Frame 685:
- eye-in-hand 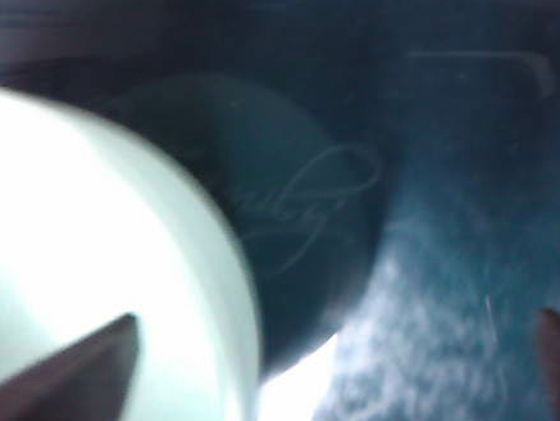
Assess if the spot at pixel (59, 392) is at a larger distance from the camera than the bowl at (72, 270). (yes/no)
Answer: no
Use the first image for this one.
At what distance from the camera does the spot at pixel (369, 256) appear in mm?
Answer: ~152mm
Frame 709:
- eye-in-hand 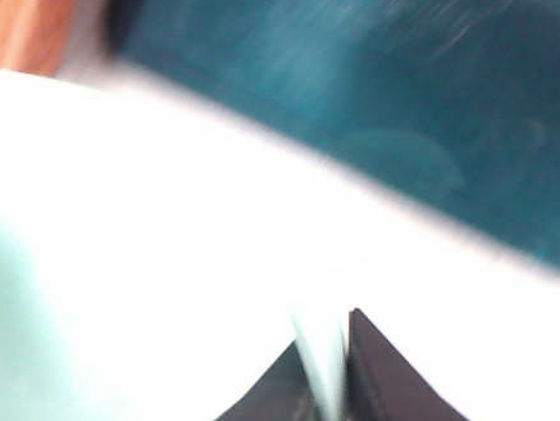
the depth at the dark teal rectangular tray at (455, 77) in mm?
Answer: ~247mm
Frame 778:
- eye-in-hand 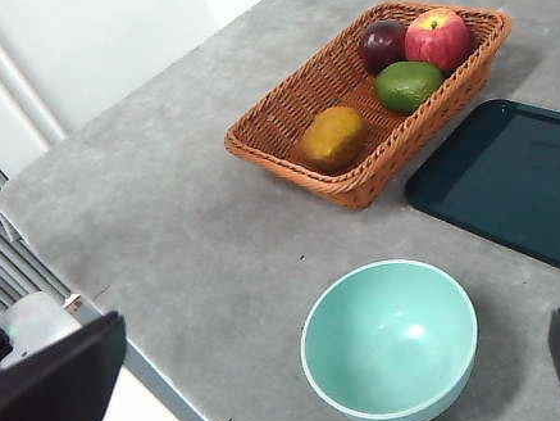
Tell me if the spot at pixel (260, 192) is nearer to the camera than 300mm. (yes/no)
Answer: no
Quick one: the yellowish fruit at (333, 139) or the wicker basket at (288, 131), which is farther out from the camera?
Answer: the wicker basket
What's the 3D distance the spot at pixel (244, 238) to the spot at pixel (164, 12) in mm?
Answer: ~1141mm
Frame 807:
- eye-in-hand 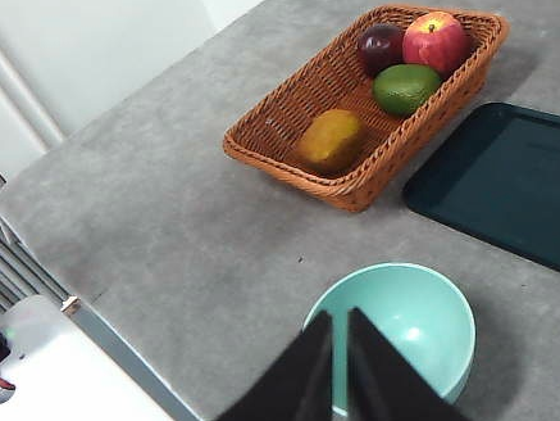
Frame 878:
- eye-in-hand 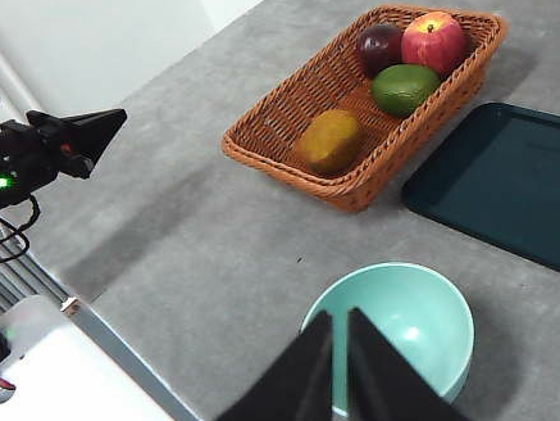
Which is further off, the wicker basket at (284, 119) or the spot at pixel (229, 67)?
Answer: the spot at pixel (229, 67)
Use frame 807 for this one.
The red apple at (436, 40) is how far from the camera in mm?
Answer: ~580mm
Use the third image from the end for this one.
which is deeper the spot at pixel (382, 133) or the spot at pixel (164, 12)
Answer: the spot at pixel (164, 12)
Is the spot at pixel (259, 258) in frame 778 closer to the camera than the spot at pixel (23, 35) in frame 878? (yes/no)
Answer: yes
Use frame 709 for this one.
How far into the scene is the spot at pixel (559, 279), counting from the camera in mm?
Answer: ~247mm
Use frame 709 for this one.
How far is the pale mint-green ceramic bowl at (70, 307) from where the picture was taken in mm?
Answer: ~162mm
